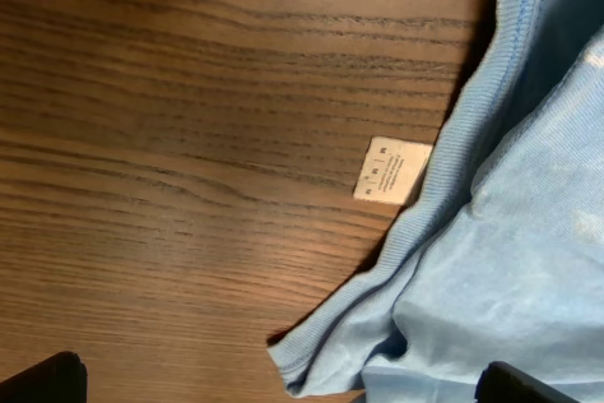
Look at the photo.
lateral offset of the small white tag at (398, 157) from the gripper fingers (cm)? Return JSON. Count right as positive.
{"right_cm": 4.3}

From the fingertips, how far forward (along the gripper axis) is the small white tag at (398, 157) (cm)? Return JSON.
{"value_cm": 8.1}

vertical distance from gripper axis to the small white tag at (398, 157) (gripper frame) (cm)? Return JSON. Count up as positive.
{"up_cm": 2.8}

